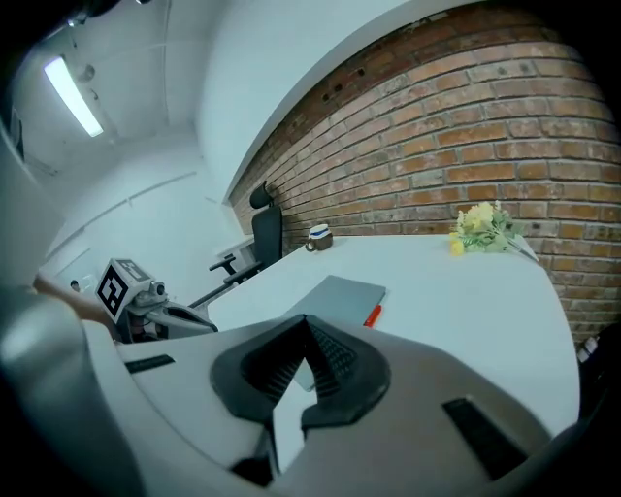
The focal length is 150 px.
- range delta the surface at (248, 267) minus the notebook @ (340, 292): 510 mm.
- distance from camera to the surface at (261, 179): 1211 mm.
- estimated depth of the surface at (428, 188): 403 mm.
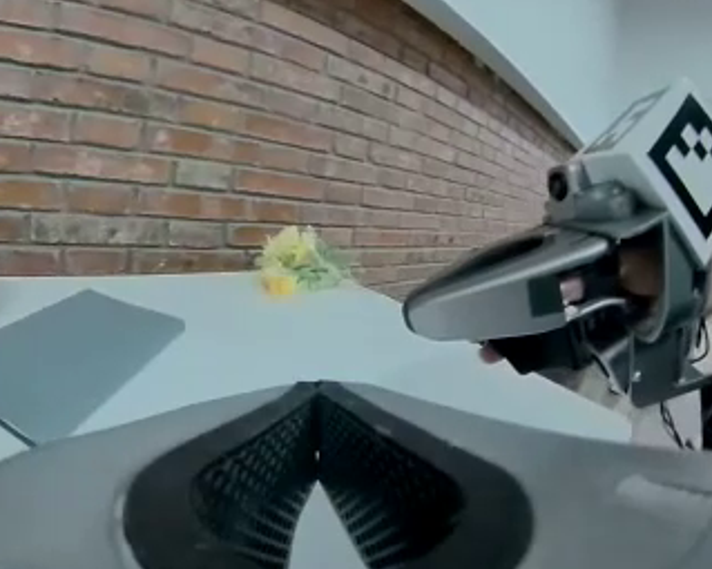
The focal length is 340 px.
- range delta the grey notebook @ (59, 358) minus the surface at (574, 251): 106 mm.
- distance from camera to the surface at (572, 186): 178 mm.
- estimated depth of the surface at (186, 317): 403 mm.
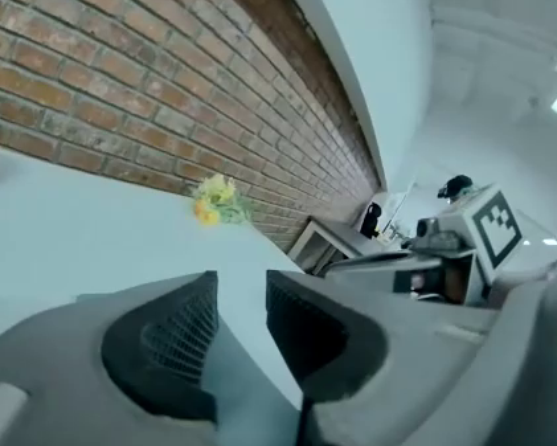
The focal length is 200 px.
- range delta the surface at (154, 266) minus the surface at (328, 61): -445 mm.
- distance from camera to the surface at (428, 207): 3499 mm.
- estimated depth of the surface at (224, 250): 399 mm.
